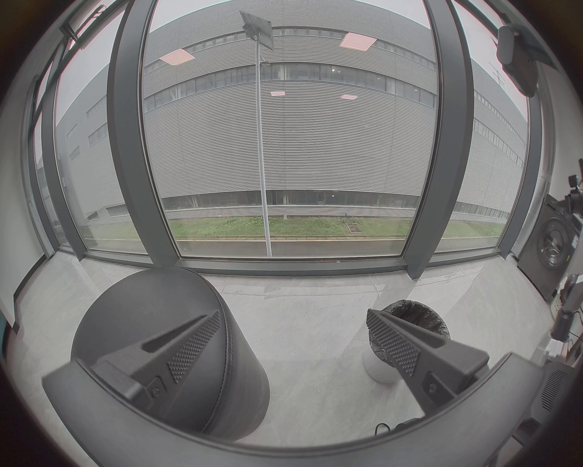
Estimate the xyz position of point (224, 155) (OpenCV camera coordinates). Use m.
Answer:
(-0.288, -0.329, 0.584)

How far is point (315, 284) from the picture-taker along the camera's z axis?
0.78m

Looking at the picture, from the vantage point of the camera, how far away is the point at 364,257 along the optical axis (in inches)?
34.17

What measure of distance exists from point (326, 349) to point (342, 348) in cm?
6.0

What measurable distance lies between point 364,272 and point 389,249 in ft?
0.72

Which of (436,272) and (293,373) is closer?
(293,373)

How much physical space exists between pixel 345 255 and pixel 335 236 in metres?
0.14

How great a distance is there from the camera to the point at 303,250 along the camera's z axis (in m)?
0.84

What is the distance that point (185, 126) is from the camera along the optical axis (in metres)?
0.50

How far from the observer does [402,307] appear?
0.38m

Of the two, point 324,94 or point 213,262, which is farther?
point 213,262

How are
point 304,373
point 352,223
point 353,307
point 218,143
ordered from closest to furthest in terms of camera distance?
point 304,373 → point 218,143 → point 353,307 → point 352,223

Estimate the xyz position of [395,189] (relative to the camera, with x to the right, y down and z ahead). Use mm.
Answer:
(496, -220, 670)

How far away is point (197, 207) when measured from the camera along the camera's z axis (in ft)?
2.29

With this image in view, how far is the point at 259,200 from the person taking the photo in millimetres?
696

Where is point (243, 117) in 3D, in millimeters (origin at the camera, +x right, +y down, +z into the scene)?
(-192, -454, 511)

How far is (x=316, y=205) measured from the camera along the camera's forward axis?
714mm

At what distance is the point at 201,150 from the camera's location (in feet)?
1.85

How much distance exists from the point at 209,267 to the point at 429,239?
118.4 cm

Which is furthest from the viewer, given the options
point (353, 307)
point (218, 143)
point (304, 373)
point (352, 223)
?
point (352, 223)

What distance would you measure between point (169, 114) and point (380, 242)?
1.23 metres

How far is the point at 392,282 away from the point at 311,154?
2.540 feet
